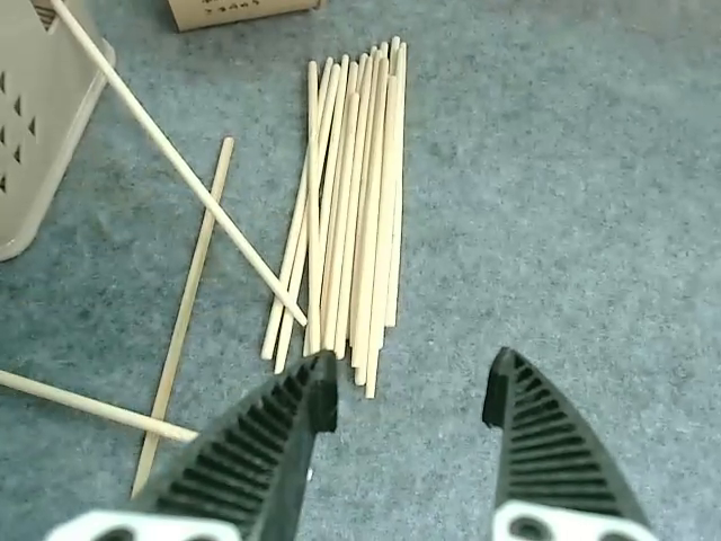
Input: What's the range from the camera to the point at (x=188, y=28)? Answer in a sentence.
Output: The z-distance from the camera to the point at (x=188, y=28) is 11.9 in.
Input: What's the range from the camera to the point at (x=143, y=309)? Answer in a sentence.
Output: The z-distance from the camera to the point at (x=143, y=309) is 9.8 in.
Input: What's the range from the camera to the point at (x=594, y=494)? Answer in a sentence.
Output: The z-distance from the camera to the point at (x=594, y=494) is 3.2 in.
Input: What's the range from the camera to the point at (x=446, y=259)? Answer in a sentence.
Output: The z-distance from the camera to the point at (x=446, y=259) is 11.3 in.
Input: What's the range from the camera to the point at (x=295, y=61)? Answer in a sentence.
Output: The z-distance from the camera to the point at (x=295, y=61) is 12.4 in.
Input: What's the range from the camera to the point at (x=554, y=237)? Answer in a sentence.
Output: The z-distance from the camera to the point at (x=554, y=237) is 12.1 in.
